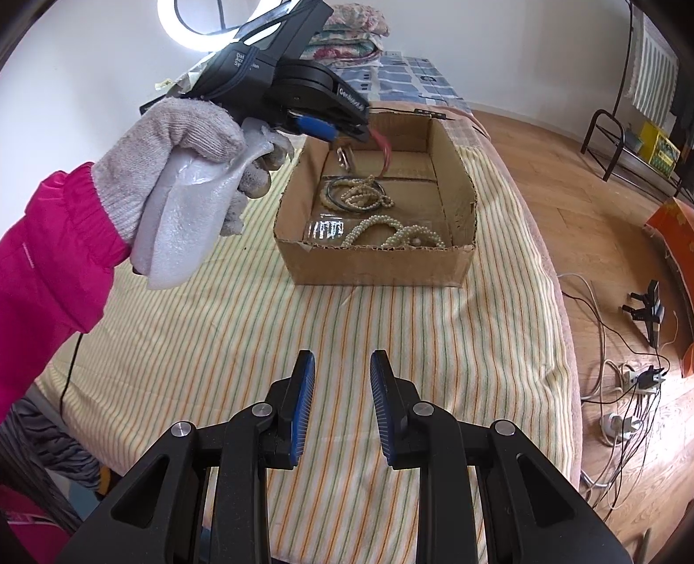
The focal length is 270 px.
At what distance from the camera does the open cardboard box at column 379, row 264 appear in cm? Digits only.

20.9

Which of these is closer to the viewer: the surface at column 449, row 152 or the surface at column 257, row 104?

surface at column 257, row 104

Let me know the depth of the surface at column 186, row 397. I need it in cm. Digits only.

19.5

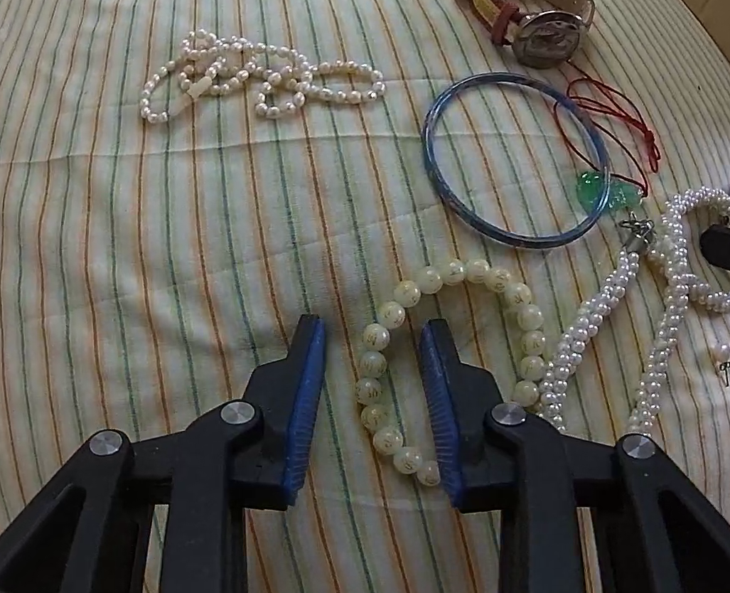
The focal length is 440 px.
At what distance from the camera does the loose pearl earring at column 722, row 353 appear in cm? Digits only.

13.0

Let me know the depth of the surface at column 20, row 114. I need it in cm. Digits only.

12.0

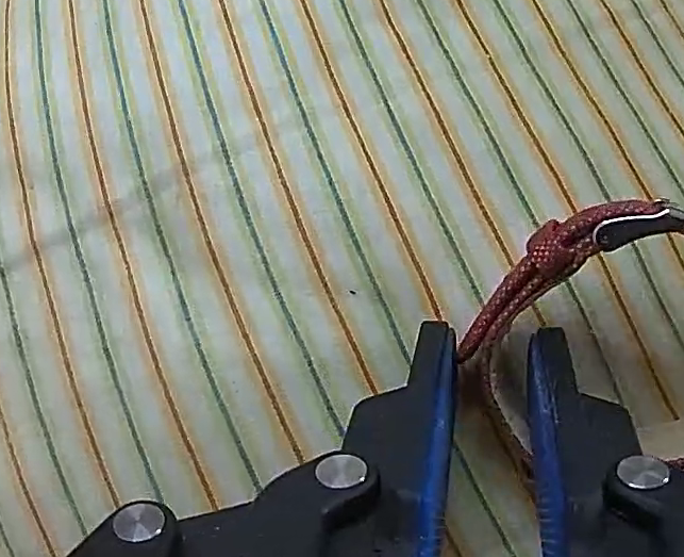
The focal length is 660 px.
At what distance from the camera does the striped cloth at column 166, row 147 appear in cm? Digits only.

13.6

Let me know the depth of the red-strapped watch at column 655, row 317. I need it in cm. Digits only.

12.9

